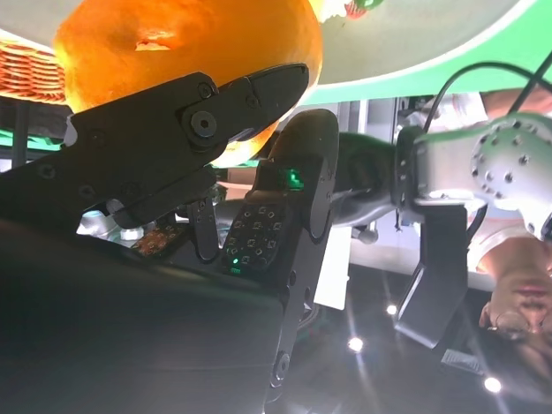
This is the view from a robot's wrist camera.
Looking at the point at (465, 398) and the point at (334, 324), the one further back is the point at (334, 324).
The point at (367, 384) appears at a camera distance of 351.0 centimeters.
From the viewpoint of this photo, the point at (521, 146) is 18.1 centimeters away.
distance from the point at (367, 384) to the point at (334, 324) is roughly 91.0 centimeters
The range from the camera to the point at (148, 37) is 10.2 centimeters.
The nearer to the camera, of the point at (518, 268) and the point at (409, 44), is the point at (409, 44).
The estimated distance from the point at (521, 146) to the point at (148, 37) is 18.7 centimeters.
